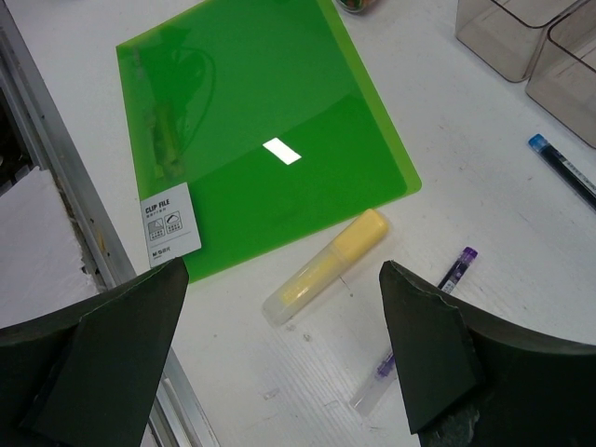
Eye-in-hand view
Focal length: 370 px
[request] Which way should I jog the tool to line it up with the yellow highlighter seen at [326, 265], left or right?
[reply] Right
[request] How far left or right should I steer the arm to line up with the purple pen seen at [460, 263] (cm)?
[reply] 12.3 centimeters to the right
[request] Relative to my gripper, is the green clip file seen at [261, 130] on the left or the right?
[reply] Left
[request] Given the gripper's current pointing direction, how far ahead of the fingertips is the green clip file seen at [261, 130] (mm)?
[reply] ~213 millimeters
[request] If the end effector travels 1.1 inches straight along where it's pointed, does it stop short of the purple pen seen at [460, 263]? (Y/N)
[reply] Y
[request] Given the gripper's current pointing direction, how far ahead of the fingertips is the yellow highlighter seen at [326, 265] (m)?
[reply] ~0.074 meters
